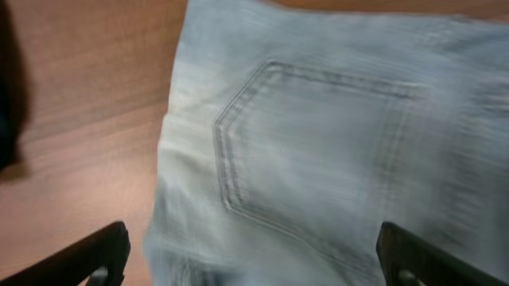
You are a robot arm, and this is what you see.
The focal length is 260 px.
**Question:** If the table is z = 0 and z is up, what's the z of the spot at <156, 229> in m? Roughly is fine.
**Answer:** 0.00 m

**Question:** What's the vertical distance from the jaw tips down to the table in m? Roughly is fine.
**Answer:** 0.10 m

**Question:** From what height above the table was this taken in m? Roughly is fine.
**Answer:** 0.20 m

